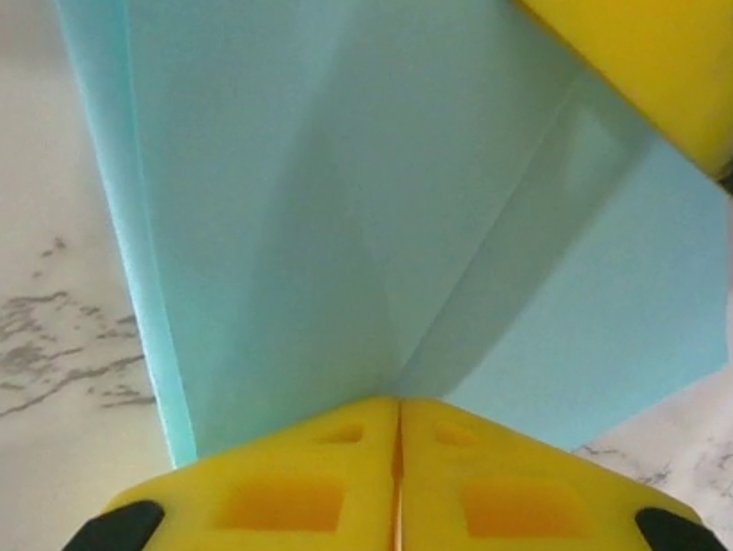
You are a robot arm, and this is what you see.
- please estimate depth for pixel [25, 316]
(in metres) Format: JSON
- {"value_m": 0.067}
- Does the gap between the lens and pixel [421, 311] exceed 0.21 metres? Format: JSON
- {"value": false}
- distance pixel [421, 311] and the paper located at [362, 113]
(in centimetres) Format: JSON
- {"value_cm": 2.8}
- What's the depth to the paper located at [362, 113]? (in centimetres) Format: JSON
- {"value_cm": 7.8}
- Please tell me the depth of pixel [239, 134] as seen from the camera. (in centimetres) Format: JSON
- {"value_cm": 7.1}
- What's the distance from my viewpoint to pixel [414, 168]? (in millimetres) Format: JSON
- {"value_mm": 84}
